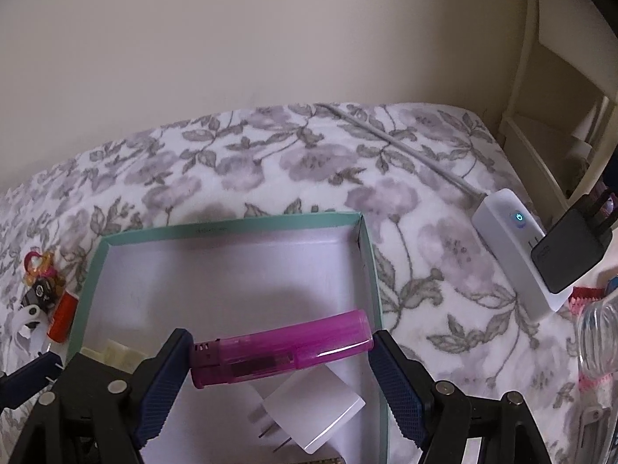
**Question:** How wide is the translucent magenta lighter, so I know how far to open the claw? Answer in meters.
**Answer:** about 0.020 m

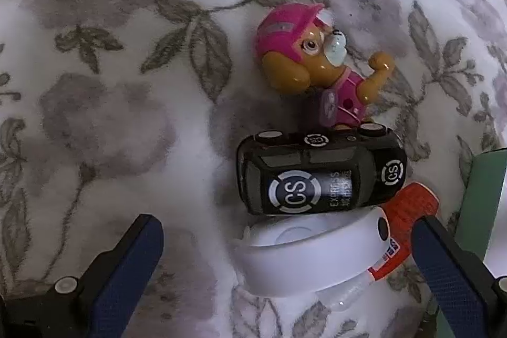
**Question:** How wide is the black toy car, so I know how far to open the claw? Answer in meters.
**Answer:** about 0.033 m

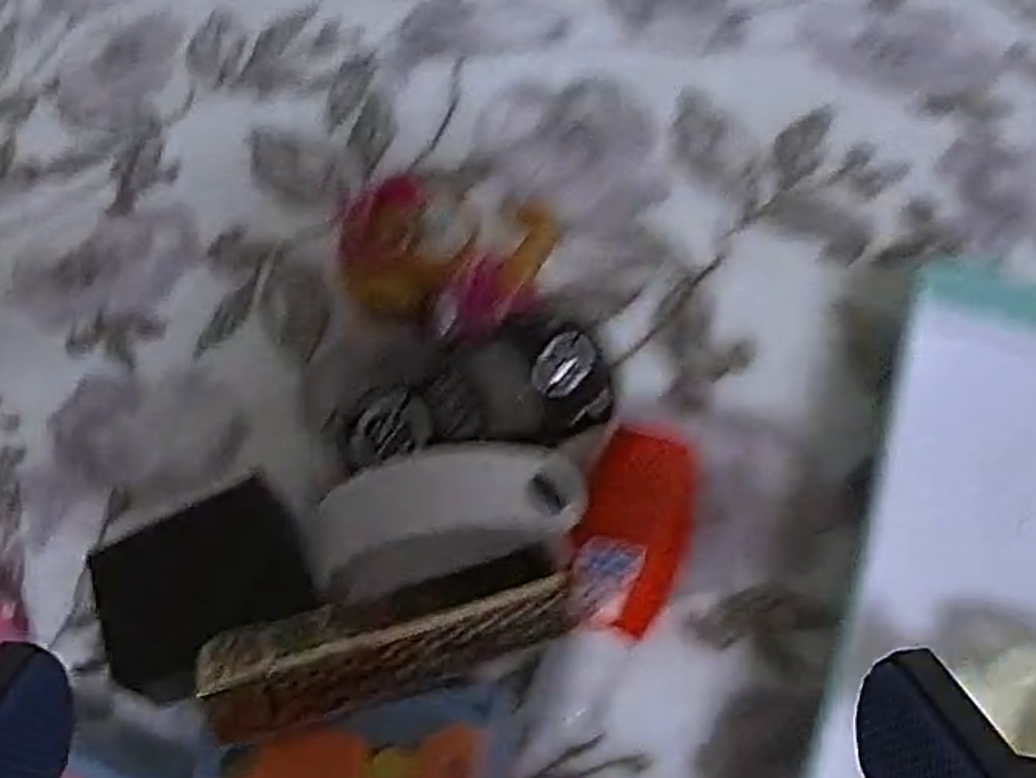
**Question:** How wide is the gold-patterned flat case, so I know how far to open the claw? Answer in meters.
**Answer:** about 0.020 m

